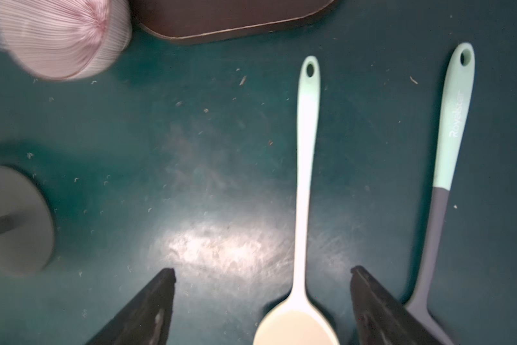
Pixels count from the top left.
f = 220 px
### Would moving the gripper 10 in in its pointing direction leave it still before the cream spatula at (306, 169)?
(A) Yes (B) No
B

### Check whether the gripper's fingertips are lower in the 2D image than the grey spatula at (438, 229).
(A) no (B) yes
B

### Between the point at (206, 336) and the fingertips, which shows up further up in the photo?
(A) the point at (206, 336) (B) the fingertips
B

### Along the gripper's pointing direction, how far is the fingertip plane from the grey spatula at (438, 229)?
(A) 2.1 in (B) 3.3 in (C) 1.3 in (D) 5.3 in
B

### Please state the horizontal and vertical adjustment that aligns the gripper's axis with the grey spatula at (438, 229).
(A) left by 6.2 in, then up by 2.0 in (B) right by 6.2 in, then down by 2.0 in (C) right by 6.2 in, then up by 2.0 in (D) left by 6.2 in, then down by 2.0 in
B

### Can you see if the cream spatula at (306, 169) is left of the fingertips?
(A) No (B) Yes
A

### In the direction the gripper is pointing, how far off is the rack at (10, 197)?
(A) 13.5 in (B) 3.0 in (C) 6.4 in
C

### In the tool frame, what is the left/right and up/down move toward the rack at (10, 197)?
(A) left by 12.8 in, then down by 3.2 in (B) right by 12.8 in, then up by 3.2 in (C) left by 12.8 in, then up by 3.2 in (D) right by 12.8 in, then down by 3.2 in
A

